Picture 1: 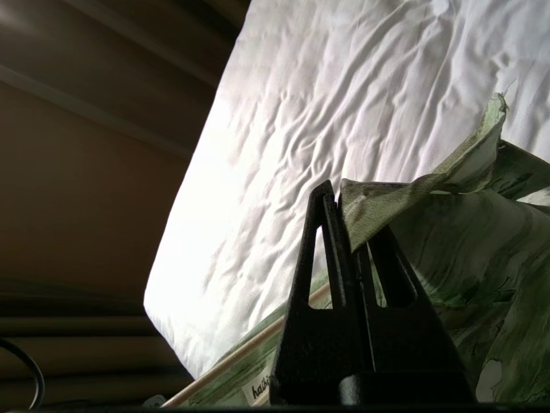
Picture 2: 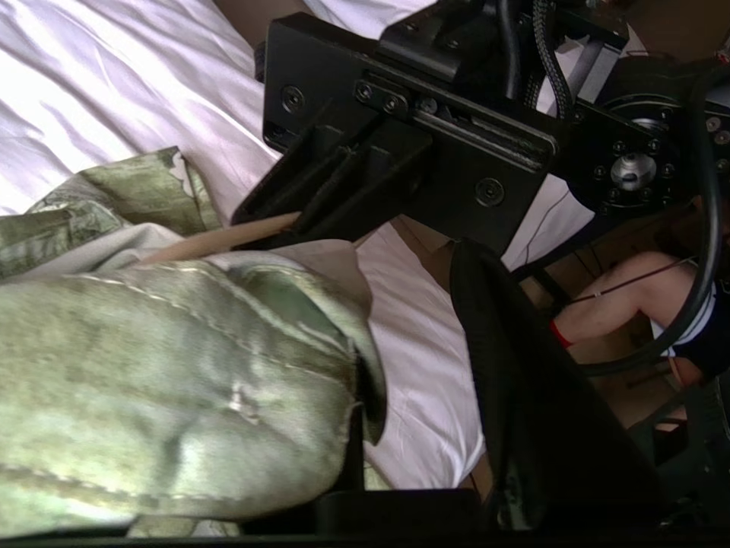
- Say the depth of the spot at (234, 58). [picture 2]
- 0.59 m.
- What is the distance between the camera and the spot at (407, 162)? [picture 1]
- 0.46 m.
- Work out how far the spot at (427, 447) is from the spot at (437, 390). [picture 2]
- 0.06 m.
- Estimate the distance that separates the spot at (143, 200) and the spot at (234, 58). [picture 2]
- 0.26 m.
